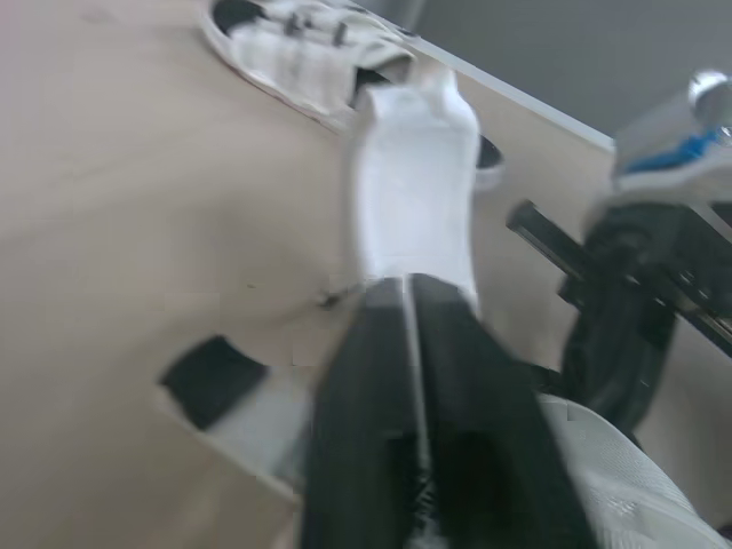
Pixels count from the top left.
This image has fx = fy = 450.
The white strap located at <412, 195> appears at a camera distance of 124 mm.
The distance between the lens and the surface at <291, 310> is 199 mm.
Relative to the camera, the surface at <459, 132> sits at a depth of 130 mm.
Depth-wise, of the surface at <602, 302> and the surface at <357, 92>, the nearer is the surface at <602, 302>.
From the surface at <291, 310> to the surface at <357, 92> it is 183 mm.
